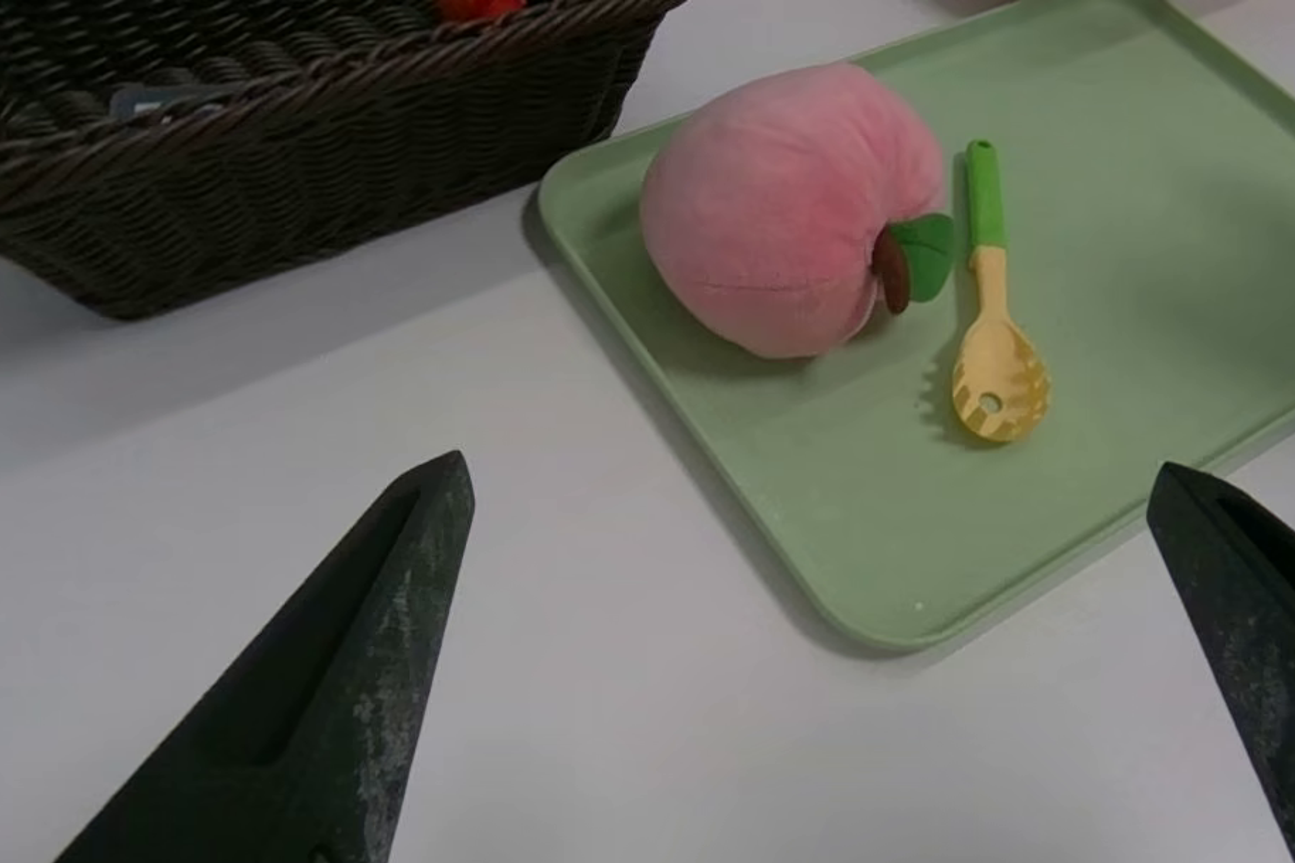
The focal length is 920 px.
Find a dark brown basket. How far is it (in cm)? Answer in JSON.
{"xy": [394, 115], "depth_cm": 31.9}
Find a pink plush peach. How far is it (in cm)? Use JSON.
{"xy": [798, 175], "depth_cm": 30.5}
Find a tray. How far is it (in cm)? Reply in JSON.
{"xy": [1239, 267], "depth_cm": 41.7}
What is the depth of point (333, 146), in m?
0.319
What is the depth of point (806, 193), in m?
0.306
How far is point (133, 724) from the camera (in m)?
0.282
